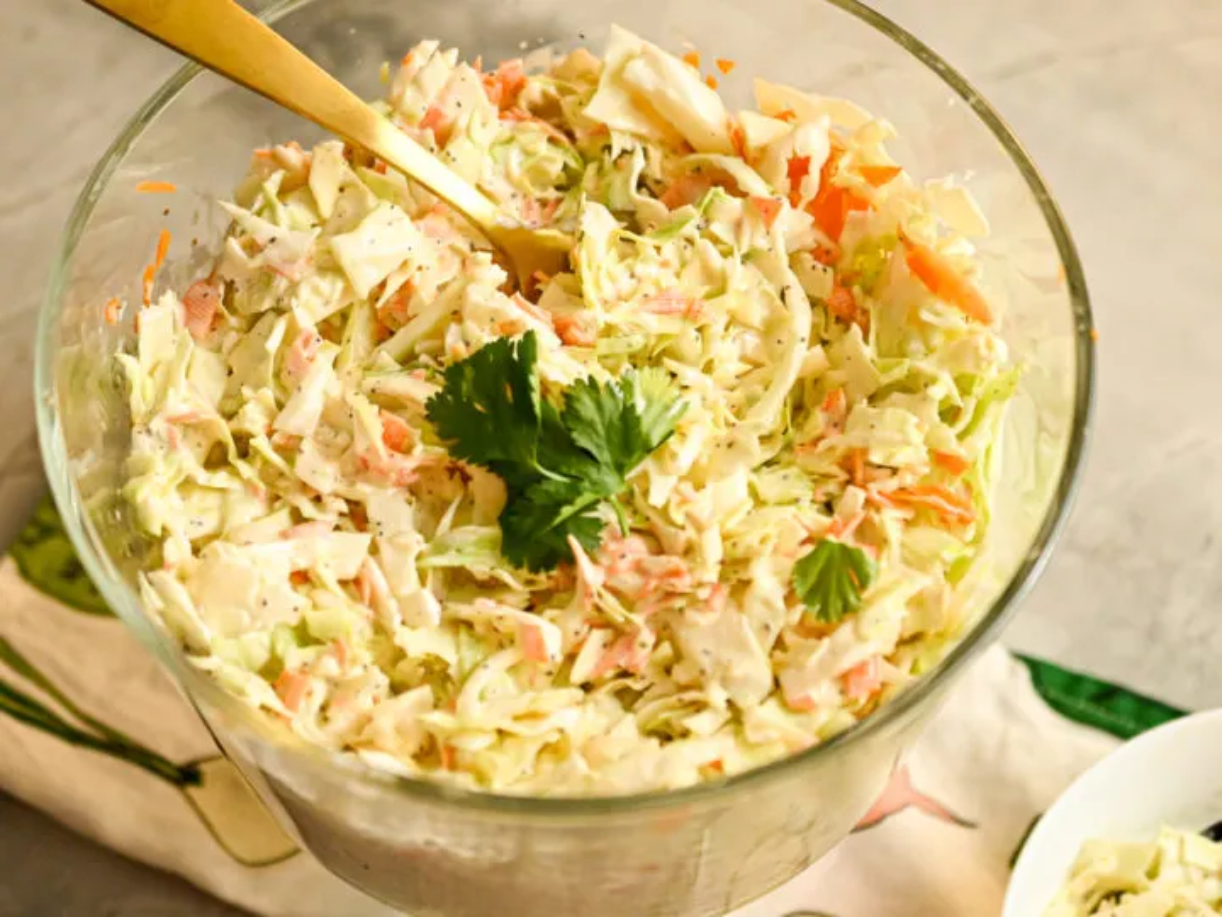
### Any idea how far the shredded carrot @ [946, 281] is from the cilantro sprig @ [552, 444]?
~93 mm

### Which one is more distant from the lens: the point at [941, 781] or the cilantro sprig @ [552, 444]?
The point at [941, 781] is more distant.

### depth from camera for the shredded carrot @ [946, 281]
It's 470 mm away.

